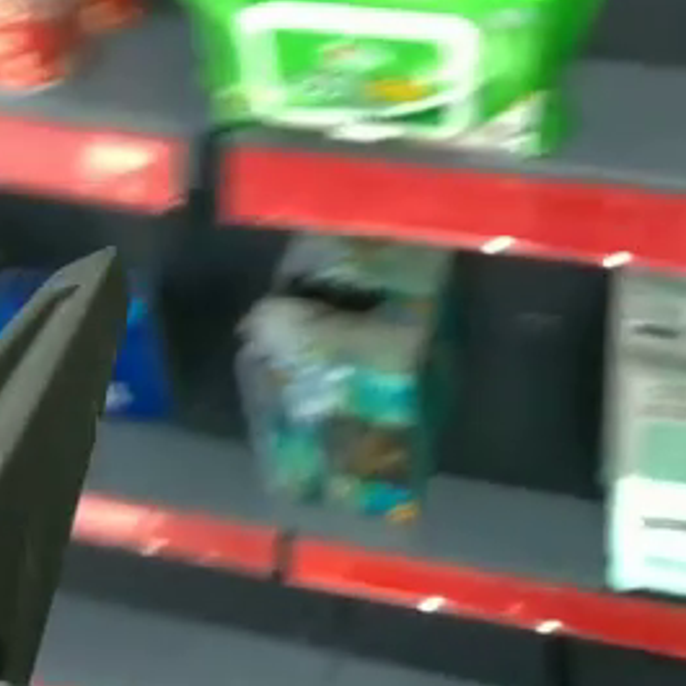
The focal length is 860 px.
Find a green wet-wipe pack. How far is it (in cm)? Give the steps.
Position in the image: (387, 32)
Endpoints: (197, 26), (580, 42)
Span in the image = √((580 − 197)² + (42 − 26)²) = 383 px
Physical span ≈ 19.1 cm
Depth = focal length × physical span ÷ span in the image = 860 × 19.1 ÷ 383 = 42.9 cm
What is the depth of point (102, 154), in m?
0.470
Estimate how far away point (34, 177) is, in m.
0.483
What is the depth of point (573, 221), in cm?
44.7
